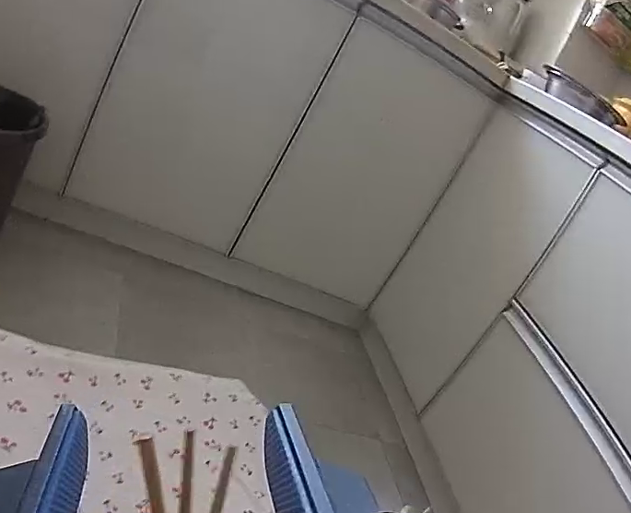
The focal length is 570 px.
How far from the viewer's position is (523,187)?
112.4 centimetres

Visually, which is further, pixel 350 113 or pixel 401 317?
pixel 401 317

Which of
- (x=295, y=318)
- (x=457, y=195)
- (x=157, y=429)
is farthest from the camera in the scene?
(x=295, y=318)

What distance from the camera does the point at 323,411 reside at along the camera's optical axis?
1164 millimetres

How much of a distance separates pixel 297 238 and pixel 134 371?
0.813 m

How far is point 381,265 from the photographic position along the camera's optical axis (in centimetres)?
142.6

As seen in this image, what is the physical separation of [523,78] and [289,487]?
142.9 centimetres

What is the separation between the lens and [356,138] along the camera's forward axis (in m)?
1.236

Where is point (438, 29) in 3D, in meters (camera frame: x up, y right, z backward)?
(0.480, 0.284, -1.139)

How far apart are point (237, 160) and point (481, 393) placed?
688 millimetres

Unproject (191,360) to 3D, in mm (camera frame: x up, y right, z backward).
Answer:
(-200, -236, -1064)

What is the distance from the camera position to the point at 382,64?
3.817ft

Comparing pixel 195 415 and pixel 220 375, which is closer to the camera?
pixel 195 415

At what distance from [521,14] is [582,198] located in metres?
0.913

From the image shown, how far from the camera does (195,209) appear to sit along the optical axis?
123.1 centimetres

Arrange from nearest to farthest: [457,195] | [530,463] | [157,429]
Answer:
[157,429]
[530,463]
[457,195]

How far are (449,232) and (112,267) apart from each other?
764 mm

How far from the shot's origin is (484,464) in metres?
0.962

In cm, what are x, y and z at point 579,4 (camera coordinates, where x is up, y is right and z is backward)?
(73.6, 83.1, -145.5)

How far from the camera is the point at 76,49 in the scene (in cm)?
98.3

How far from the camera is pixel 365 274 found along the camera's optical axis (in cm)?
143.1

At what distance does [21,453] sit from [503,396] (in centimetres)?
84.5

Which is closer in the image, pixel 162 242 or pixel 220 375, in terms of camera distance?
pixel 220 375
